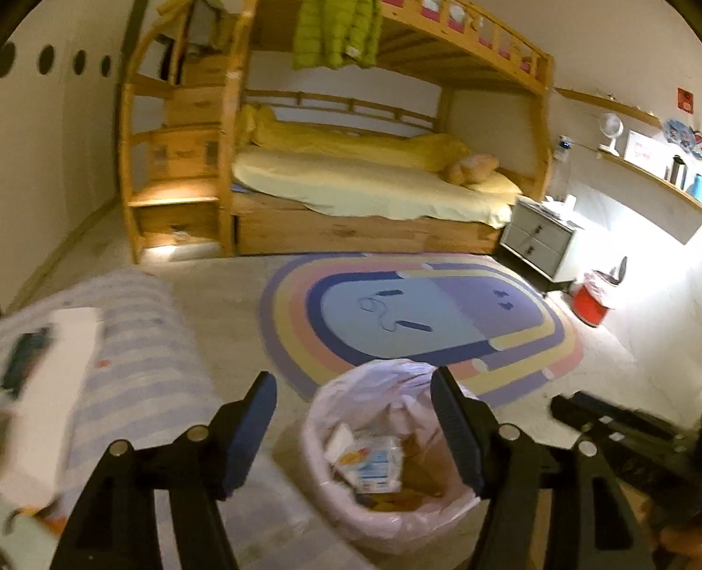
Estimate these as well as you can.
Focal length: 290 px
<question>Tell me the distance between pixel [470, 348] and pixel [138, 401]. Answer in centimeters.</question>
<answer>About 96 cm</answer>
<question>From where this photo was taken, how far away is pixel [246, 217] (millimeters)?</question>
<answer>About 1116 mm</answer>
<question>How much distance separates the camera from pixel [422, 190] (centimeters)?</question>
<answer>About 138 cm</answer>
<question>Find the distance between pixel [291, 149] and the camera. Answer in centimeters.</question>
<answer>About 180 cm</answer>
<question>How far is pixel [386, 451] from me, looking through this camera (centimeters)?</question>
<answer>About 42 cm</answer>
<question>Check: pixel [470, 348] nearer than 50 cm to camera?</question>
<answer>No</answer>
